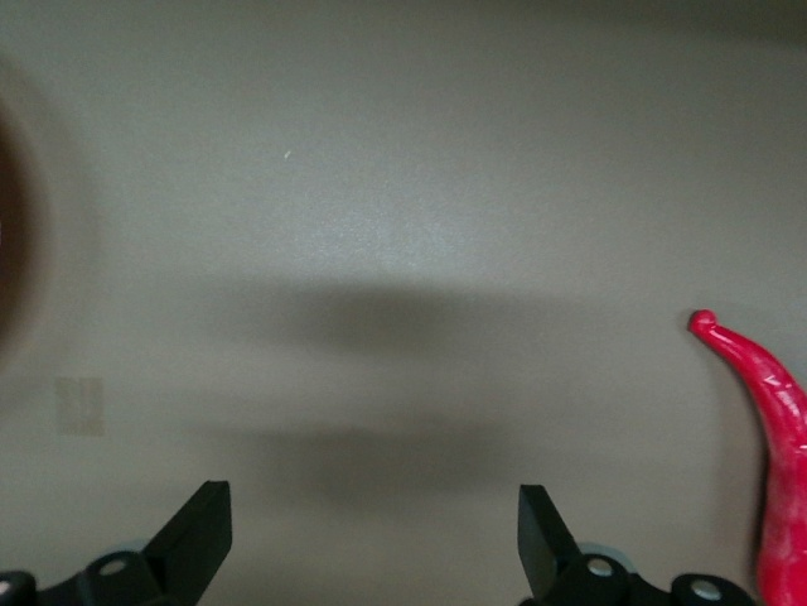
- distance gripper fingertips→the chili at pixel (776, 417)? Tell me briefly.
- Approximately 20.0 centimeters.
